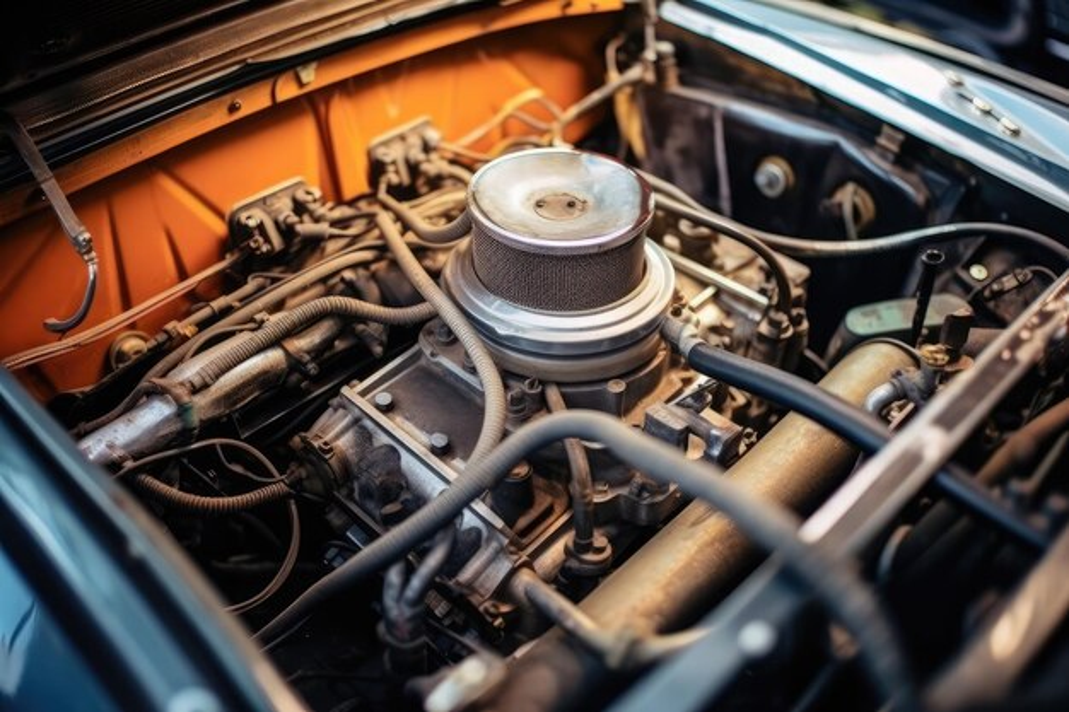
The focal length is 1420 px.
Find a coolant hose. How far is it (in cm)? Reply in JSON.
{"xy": [297, 325], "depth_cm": 137.0}
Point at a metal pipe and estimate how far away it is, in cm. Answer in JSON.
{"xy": [205, 403], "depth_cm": 132.6}
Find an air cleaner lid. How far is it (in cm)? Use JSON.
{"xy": [559, 202], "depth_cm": 133.9}
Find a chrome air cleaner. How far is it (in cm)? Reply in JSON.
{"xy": [562, 265], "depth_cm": 128.2}
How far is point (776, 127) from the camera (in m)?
1.647
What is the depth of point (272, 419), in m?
1.438
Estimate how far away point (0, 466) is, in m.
1.121
